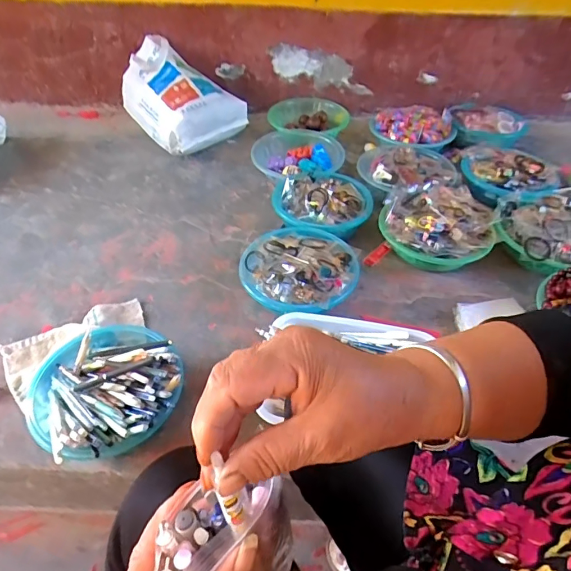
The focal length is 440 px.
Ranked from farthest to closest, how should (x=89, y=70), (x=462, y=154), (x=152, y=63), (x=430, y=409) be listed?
(x=89, y=70) > (x=152, y=63) > (x=462, y=154) > (x=430, y=409)

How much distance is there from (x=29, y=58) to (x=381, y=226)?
133.4cm

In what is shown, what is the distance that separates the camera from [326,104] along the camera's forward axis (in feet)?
4.846

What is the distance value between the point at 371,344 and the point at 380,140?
0.749 m

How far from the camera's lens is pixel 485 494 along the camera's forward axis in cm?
40.7

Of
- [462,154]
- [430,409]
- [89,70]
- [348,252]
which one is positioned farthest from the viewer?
[89,70]

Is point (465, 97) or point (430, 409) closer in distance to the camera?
point (430, 409)

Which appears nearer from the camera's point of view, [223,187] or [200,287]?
[200,287]

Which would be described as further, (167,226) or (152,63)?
(152,63)

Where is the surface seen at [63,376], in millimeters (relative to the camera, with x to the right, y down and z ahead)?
(-352, 144, 703)

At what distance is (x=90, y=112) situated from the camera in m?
1.556

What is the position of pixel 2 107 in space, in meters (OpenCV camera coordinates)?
(-0.986, -0.620, 1.546)

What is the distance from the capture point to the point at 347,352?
227 millimetres

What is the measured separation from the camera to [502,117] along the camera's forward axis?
4.471 feet

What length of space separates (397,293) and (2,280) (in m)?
0.832

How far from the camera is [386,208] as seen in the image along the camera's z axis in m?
0.984

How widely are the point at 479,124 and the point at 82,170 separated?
115.3 cm

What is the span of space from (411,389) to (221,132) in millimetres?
1249

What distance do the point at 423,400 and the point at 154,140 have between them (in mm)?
1332

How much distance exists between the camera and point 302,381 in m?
0.209

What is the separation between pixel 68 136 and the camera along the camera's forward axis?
140.9 cm

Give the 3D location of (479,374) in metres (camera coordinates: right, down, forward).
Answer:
(0.112, 0.051, 0.256)

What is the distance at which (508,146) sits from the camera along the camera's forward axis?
4.254ft
